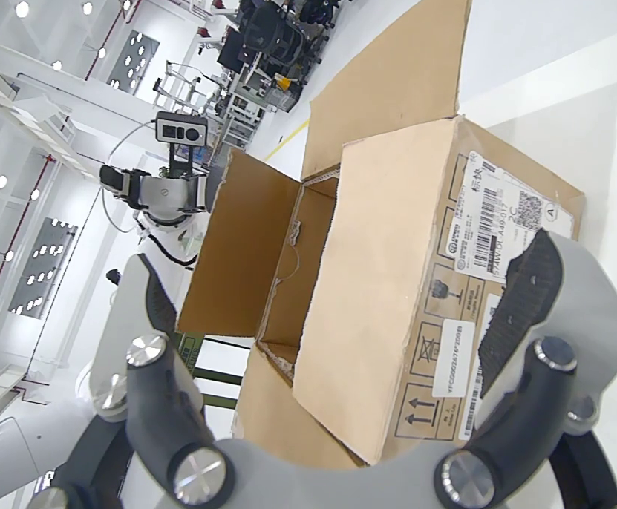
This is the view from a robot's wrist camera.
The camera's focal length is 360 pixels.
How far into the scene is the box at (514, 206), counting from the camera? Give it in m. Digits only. 0.240
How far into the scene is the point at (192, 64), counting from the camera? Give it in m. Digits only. 5.499
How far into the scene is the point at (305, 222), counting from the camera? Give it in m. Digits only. 0.502
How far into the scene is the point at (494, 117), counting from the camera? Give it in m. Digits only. 0.404
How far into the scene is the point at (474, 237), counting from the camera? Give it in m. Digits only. 0.227
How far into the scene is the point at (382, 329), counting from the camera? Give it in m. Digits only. 0.232
